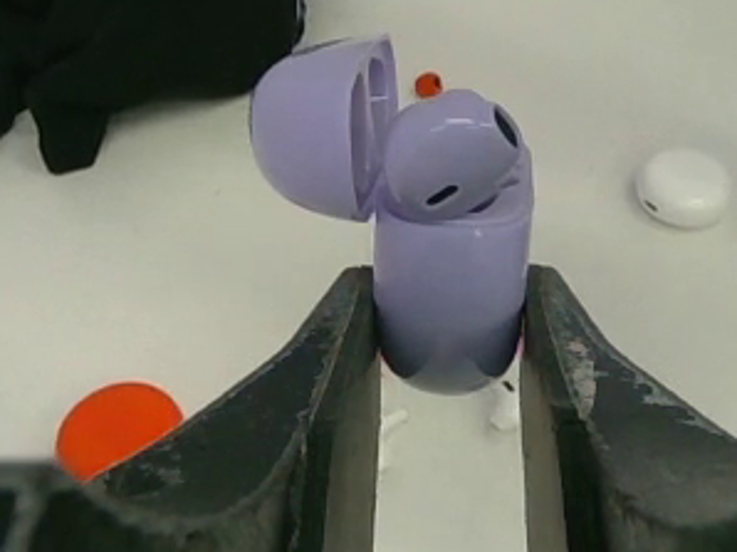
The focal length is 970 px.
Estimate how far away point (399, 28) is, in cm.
61.8
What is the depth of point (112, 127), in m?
0.54
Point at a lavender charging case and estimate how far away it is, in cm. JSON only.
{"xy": [327, 107], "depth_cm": 12.0}
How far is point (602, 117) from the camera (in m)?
0.56
